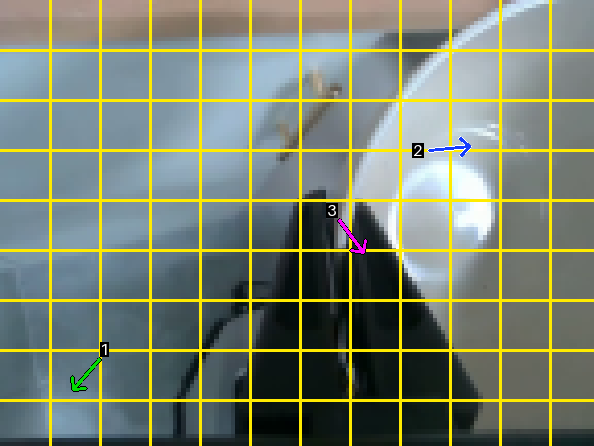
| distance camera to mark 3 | 0.09 metres |
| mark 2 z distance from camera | 0.15 metres |
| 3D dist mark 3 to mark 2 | 0.08 metres |
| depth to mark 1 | 0.78 metres |
